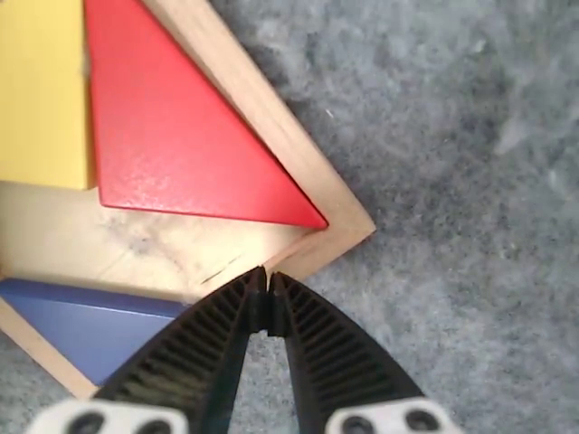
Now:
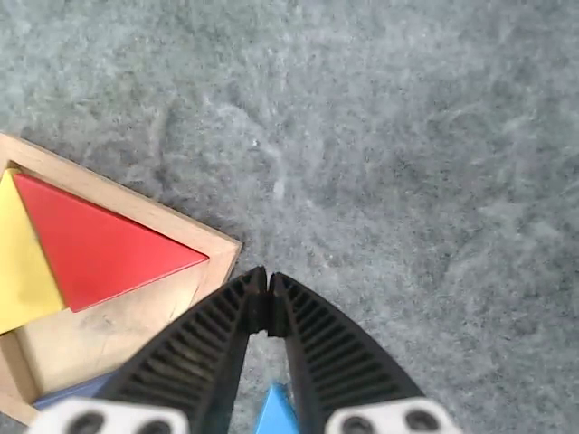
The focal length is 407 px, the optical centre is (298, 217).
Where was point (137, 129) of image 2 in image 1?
out of view
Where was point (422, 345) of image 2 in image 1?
[564, 375]
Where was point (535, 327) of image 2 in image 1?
out of view
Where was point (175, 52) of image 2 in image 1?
out of view
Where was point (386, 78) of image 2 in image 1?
out of view
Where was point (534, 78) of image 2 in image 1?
out of view
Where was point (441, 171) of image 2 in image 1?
out of view
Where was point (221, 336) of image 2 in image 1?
on the gripper
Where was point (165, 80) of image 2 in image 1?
out of view
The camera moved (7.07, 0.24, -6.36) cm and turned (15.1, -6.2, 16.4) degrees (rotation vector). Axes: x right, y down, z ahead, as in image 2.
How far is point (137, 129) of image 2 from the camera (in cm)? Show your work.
Same point in image 1: out of view, so can't triangulate
Depth ≈ 18.7 cm
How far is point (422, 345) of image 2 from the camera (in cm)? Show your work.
Same point in image 1: (564, 375)
Lens distortion: small
With the camera's turn undone = (564, 375) rotated by (-15.1, 6.2, -16.4) degrees = (734, 423)
Disparity in x = 734 − 422 = 312 px
Pixels from centre = 734 − 298 = 436 px
Depth = (focal length × move right − pixels from centre × move ahead) / disparity = (407 × 7.07 − 436 × (-6.36)) / 312 = (2877.49 − (-2772.96)) / 312 = 5650.45 / 312 = 18.1 cm
